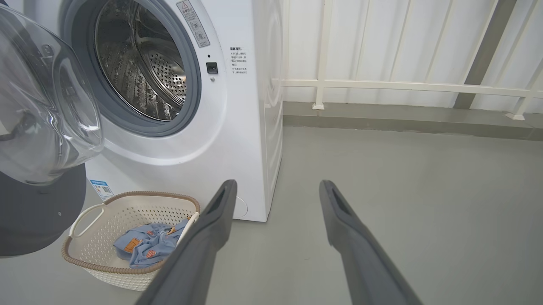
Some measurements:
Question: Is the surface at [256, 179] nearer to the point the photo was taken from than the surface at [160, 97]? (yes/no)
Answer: Yes.

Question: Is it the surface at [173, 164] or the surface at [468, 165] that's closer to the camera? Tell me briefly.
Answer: The surface at [173, 164] is closest.

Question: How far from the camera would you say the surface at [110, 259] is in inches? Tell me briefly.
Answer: Approximately 21.0 inches.

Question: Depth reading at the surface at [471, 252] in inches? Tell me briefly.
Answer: Close to 20.5 inches.

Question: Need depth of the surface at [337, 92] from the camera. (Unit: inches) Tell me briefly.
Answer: Approximately 50.4 inches.

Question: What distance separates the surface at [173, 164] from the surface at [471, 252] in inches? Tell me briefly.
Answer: Roughly 31.9 inches in a straight line.

